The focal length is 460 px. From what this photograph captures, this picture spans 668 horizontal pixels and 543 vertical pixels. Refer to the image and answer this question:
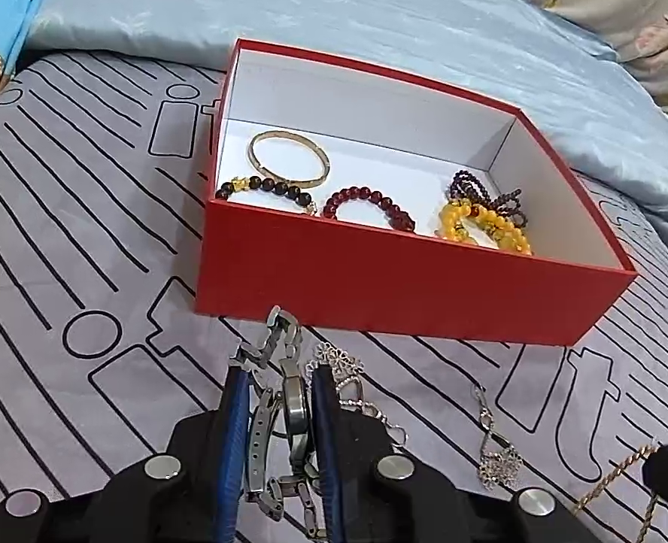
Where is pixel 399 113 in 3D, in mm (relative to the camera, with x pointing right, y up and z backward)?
(52, 118, -333)

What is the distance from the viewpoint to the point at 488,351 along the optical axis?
0.237 m

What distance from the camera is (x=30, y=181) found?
22.0cm

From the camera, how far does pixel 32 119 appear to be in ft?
0.856

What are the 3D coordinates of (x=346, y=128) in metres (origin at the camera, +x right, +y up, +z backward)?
(0.011, 0.107, -0.337)

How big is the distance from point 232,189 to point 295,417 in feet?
0.589

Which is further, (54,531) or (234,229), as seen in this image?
(234,229)

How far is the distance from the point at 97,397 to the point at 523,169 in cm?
32.2

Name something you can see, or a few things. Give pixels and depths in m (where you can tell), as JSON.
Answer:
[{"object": "gold bangle", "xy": [287, 158]}, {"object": "dark bead bracelet", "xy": [267, 188]}, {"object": "red box", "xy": [399, 282], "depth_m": 0.196}, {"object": "red bead bracelet", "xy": [368, 207]}, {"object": "silver metal watch", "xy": [291, 417], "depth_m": 0.107}]

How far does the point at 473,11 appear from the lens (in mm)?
780

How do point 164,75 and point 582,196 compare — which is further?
point 164,75

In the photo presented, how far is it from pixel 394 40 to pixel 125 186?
35.0cm

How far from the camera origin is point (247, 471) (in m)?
0.113

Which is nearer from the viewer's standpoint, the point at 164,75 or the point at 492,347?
the point at 492,347

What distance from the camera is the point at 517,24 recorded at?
0.857m

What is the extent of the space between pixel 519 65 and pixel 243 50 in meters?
0.464

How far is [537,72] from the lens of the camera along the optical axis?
1.932 feet

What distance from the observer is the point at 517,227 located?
321mm
